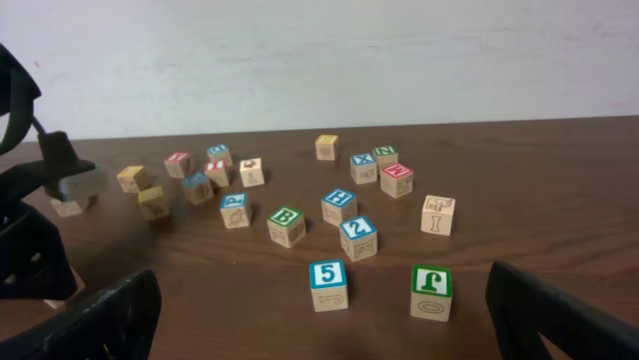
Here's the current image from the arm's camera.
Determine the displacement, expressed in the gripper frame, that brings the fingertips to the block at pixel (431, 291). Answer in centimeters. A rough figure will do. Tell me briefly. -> Go 9 centimeters right, 11 centimeters down and 12 centimeters forward.
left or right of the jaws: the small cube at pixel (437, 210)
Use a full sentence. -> For alignment with the small cube at pixel (437, 210), the direction of travel is right.
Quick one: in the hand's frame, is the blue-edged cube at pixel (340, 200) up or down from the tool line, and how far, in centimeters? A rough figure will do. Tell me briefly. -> The gripper should go 10 centimeters down.
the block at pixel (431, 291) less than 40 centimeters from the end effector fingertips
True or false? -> True.
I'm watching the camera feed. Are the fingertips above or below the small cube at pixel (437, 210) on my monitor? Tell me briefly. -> The fingertips appear below the small cube at pixel (437, 210) in the image.
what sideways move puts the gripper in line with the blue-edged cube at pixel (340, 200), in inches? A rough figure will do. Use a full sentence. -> For the fingers to line up with the blue-edged cube at pixel (340, 200), the hand should shift 1 inch to the right.
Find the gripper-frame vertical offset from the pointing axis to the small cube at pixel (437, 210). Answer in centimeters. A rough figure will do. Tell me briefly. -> Move 10 centimeters down.
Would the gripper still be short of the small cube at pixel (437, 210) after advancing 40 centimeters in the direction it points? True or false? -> False.
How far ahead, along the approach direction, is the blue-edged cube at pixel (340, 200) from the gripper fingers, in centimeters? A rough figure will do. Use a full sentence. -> Projected onto the approach axis, the distance from the fingertips to the blue-edged cube at pixel (340, 200) comes to 25 centimeters.
